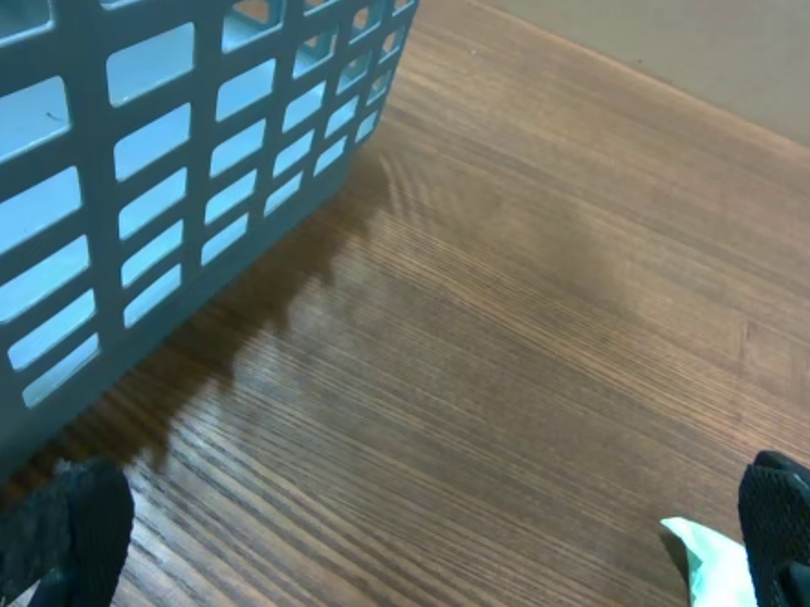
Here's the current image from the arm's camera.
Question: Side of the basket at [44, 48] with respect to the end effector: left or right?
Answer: Left, as far as I can tell.

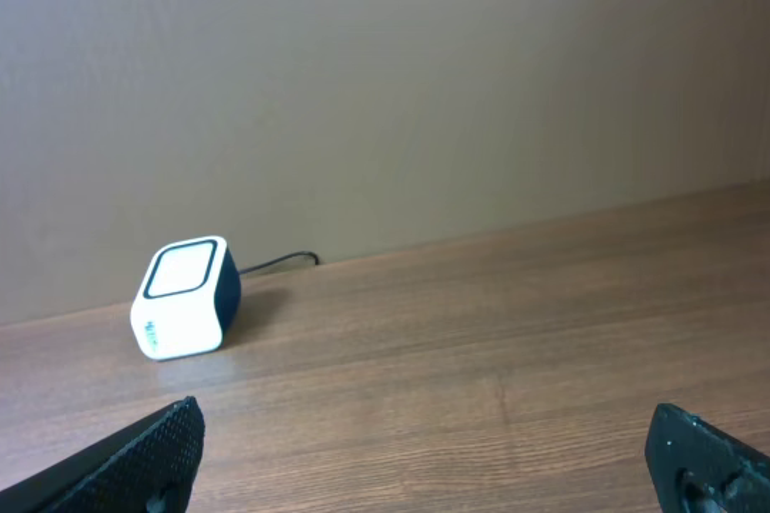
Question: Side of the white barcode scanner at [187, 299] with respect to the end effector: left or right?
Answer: Left, as far as I can tell.

